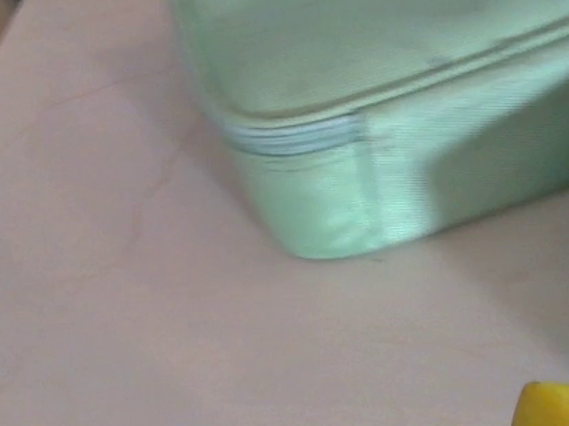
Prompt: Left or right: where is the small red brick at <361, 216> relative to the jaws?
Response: I don't see the small red brick anywhere in the frame.

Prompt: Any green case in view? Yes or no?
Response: Yes

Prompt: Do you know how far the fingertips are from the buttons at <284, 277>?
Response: I can't spot any buttons.

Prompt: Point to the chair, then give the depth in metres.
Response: I can't tell, because I don't see any chair.

